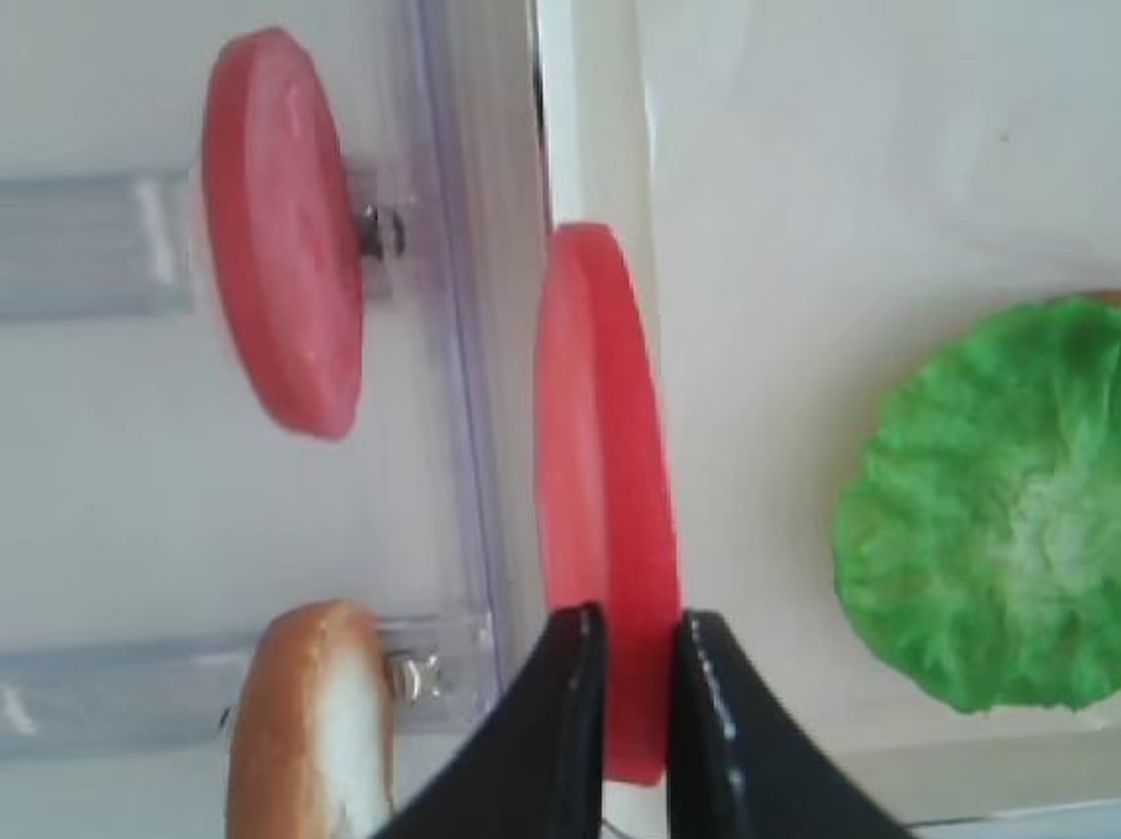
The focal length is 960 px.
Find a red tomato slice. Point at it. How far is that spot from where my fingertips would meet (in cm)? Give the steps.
Where the fingertips would meet: at (640, 651), depth ≈ 12.1 cm
Red tomato slice: at (604, 511), depth ≈ 10.6 cm
Ahead = object depth - fingertip depth = 10.6 - 12.1 = -1.5 cm
Right of the fingertips ≈ -0.4 cm
Down from the fingertips ≈ -1.9 cm
Total distance = √(ahead² + right² + down²) = √((-1.5)² + (-0.4)² + (-1.9)²) = 2.5 cm
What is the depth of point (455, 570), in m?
0.273
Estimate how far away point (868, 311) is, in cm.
25.9
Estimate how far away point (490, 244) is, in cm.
24.3
